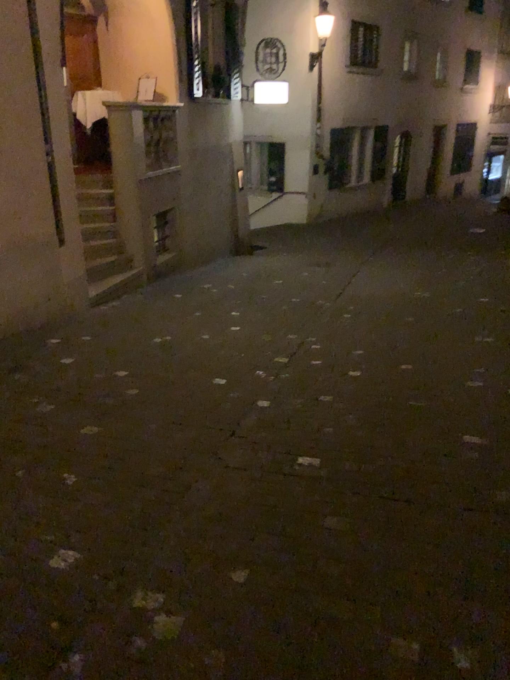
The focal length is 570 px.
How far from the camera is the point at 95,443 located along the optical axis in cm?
310

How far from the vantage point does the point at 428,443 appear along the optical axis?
323 centimetres

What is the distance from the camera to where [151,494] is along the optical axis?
264cm

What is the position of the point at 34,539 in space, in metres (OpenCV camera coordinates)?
(-0.88, 0.83, 2.26)

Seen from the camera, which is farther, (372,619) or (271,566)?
(271,566)

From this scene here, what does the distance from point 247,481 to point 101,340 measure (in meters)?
2.60

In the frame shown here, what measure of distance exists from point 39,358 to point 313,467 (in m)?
2.51

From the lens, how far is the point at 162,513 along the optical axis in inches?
98.3

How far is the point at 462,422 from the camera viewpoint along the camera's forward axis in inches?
139

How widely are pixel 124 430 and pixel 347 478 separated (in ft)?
4.31

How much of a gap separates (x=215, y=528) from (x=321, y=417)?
4.55 feet

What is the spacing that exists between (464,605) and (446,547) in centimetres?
35

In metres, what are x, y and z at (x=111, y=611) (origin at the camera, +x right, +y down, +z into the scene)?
(-0.48, 0.93, 1.90)

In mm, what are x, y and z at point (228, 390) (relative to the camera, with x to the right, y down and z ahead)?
(-181, 412, 4027)

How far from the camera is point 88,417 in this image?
343cm

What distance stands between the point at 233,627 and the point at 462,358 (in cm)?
351

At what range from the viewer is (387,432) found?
3375 millimetres

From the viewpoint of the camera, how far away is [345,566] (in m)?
2.14

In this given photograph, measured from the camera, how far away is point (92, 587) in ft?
6.61
